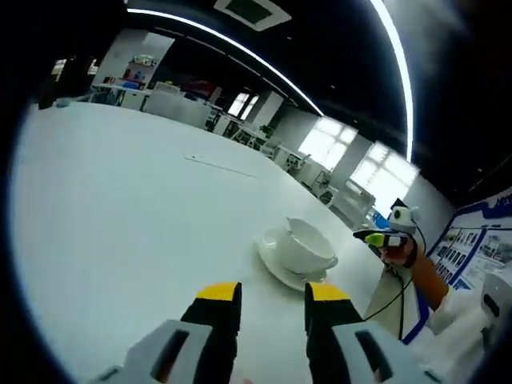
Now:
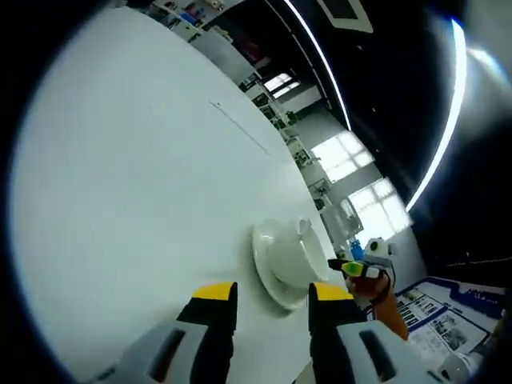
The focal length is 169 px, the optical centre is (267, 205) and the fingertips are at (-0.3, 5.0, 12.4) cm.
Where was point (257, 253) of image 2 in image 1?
[265, 259]
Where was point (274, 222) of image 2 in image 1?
[272, 231]
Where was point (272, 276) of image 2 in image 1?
[287, 271]
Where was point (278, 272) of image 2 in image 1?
[292, 267]
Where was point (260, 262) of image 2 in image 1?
[271, 264]
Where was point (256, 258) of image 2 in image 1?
[266, 262]
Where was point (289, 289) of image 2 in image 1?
[307, 276]
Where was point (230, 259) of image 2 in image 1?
[243, 270]
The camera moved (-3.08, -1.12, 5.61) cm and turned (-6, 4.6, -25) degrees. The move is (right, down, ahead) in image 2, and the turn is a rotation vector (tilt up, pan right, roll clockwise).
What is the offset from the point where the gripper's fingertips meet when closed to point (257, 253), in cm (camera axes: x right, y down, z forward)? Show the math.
In image 1: (265, 259)
Lens distortion: too large to triangulate
Depth by eye ≈ 20.3 cm
Right of the camera = (x − centre x) × depth / focal length = (257 − 267) × 20.3 / 169 = -1.2 cm
Down from the camera = (y − centre y) × depth / focal length = (253 − 205) × 20.3 / 169 = 5.8 cm
From the fingertips = (right, down, depth) − fingertips = (-1.2, 5.8, 20.3) − (-0.3, 5.0, 12.4) = (-0.9, 0.8, 7.9) cm
Is that point where the fingertips would close? no
